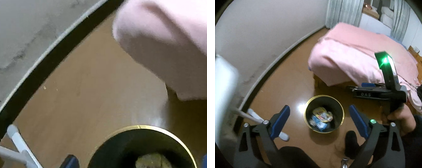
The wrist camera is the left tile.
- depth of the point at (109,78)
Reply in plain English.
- Depth: 0.808 m.
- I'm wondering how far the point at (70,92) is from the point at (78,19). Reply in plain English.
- The distance is about 0.386 m.
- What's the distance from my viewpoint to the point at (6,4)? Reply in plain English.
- Estimated at 0.672 m.
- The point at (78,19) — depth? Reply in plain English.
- The depth is 0.958 m.
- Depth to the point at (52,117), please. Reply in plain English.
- That's 0.813 m.
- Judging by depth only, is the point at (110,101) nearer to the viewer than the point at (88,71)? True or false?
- true
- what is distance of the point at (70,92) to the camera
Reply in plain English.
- Maybe 0.848 m.
